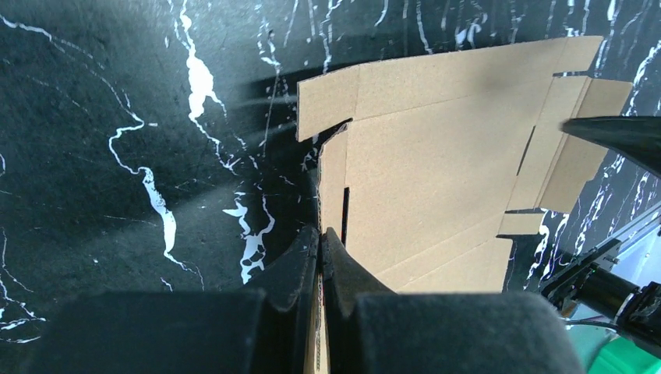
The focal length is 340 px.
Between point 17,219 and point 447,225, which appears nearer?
point 17,219

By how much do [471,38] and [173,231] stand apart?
0.747 feet

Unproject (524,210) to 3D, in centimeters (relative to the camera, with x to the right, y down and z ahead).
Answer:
(20.3, 2.1, 33.9)

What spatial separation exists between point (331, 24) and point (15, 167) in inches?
6.19

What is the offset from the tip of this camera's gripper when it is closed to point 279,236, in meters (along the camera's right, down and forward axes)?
(-0.026, 0.011, 0.062)

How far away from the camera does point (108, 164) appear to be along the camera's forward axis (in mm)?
151

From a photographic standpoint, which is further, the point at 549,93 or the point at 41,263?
the point at 549,93

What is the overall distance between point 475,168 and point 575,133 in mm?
92

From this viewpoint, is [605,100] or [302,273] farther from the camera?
[605,100]

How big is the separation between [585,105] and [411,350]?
0.347 m

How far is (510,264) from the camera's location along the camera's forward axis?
388mm

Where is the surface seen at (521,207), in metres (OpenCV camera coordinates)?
(0.196, 0.017, 0.334)

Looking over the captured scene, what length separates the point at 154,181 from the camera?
163 mm

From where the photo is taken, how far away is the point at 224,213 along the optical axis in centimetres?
18.8

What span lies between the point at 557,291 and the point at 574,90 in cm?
33.3

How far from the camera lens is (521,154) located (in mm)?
300

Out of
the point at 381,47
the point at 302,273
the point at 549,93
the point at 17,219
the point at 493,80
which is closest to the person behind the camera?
the point at 302,273

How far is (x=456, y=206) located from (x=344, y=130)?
0.148 meters

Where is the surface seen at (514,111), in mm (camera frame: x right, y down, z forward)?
(149, -62, 263)

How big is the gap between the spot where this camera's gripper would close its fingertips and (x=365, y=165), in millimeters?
63

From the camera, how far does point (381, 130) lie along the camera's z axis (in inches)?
7.52

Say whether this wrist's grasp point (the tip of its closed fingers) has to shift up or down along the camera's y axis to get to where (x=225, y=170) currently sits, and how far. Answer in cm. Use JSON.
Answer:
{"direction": "up", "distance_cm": 2.8}

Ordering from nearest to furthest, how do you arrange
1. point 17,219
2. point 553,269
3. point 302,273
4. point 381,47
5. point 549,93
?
point 302,273, point 17,219, point 381,47, point 549,93, point 553,269

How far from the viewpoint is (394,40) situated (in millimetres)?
201

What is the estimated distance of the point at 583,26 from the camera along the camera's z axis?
0.955 ft

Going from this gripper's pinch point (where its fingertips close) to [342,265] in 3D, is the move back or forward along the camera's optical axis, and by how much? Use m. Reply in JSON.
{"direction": "back", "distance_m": 0.054}

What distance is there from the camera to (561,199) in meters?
0.323
